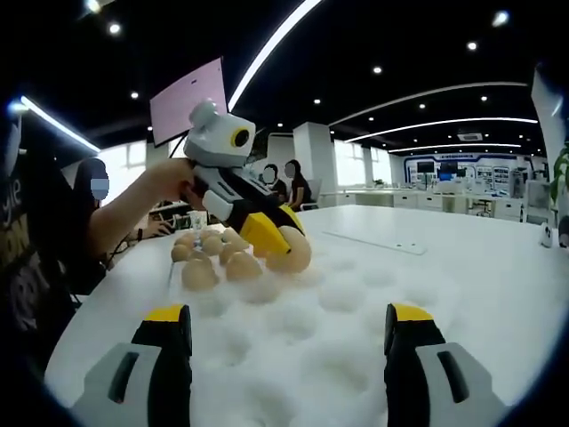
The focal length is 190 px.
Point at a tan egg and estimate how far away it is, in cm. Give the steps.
Location: (295, 261)
Endpoints: (282, 272), (300, 232)
Apparent size = sqrt((300 - 282)**2 + (272 - 232)**2) = 44 px
True size ~ 4.6 cm
Depth = focal length * true size / apparent size = 190 * 4.6 / 44 = 19.9 cm
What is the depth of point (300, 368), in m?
0.08
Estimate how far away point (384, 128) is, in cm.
452.8
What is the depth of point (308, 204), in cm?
236.6
